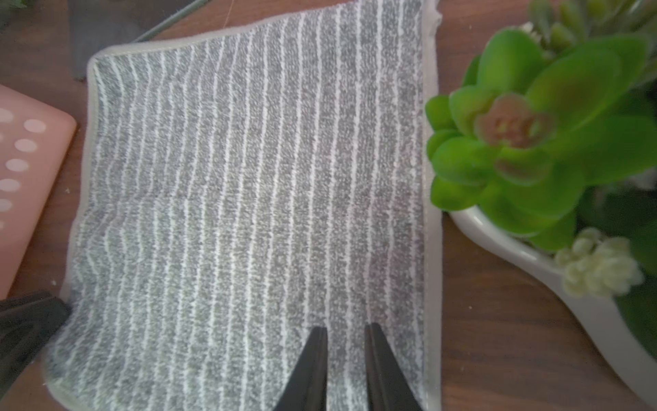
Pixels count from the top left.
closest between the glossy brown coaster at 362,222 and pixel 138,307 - can't see any glossy brown coaster
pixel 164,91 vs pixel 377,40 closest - pixel 377,40
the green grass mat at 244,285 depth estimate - can't see any green grass mat
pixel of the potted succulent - 533,142
